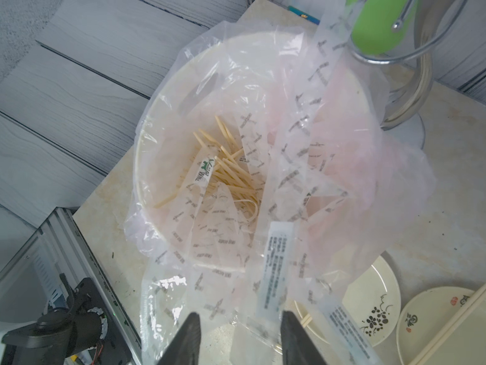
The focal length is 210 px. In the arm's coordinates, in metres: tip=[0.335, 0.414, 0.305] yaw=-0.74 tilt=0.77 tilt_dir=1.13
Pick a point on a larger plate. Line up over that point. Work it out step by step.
Larger plate: at (478, 339)
Spot straight below the gripper: (288, 275)
Offset right in the image: about 0.241 m
Offset up in the image: about -0.067 m
Image right, in the arm's axes = (cos(yaw), sin(yaw)) = (cos(-0.74), sin(-0.74)) = (0.738, -0.674)
Image up, in the arm's axes = (-sin(yaw), cos(yaw)) = (0.674, 0.738)
Move = offset right * image right + offset up * image up = 0.241 * (0.738, -0.674) + (-0.067) * (0.674, 0.738) = (0.133, -0.212) m
Target = tip + move = (0.335, 0.414) + (0.133, -0.212) = (0.468, 0.202) m
Distance to move = sqrt(0.133^2 + (-0.212)^2) = 0.250 m
Lined up already (within 0.02 m)? 0.250 >= 0.02, so no
